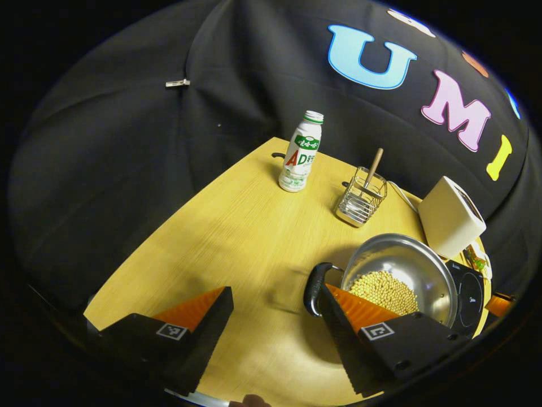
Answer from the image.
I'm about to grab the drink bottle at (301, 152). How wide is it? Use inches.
2.1 in
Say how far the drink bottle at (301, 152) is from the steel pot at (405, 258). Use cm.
31.0 cm
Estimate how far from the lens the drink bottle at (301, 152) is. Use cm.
32.8 cm
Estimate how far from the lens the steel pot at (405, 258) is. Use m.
0.281 m
